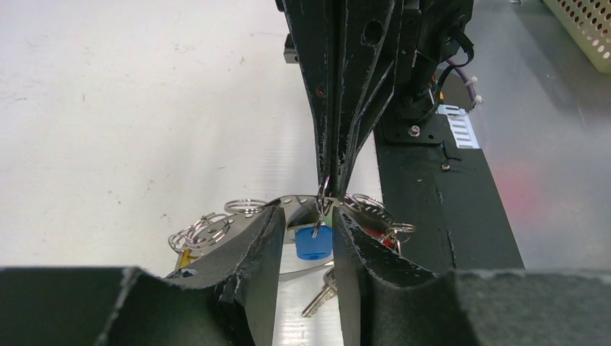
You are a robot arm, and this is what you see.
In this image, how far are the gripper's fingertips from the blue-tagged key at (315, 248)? 34mm.
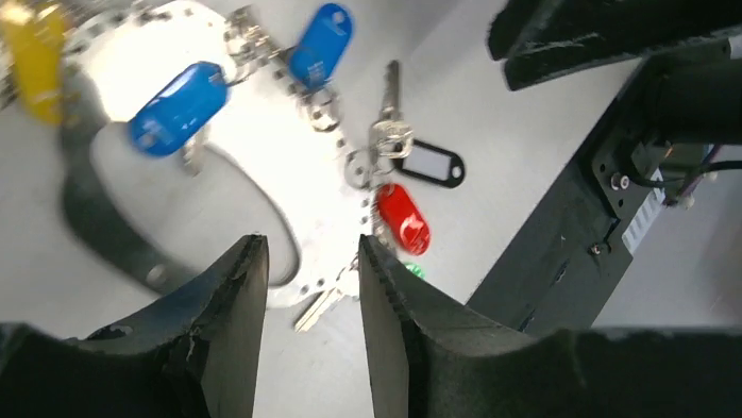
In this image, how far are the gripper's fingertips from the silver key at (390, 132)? 129mm.
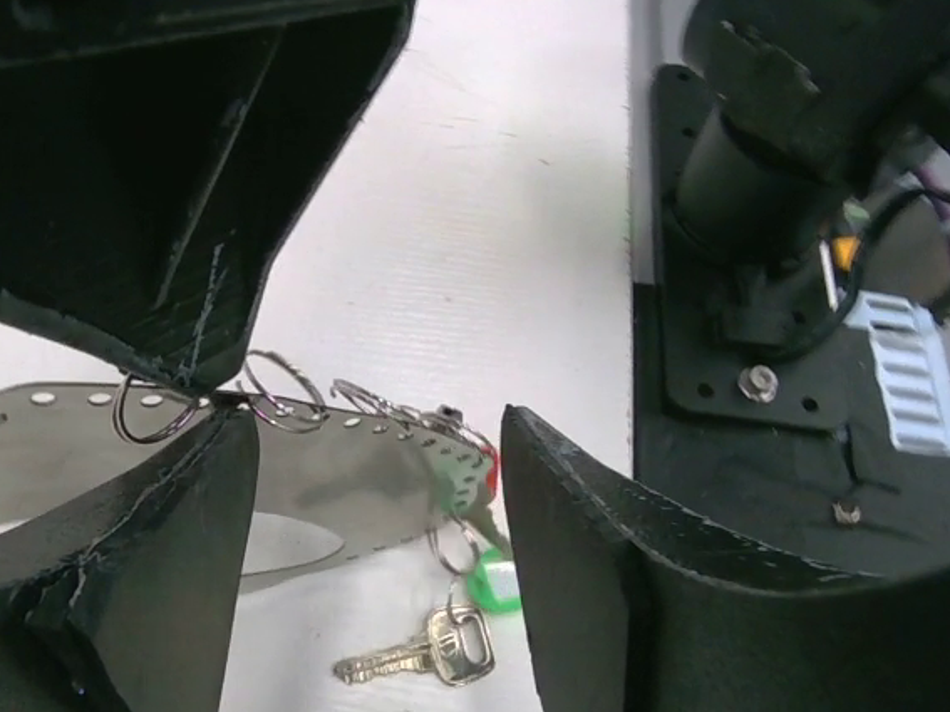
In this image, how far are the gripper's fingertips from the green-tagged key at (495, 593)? 130mm.
